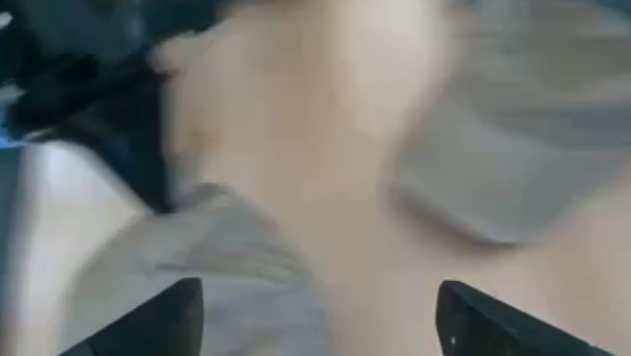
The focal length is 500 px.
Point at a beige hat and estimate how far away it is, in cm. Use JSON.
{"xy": [578, 88], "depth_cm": 33.2}
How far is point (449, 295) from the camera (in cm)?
10.4
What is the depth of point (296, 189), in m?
0.45
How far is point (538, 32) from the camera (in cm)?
37.9
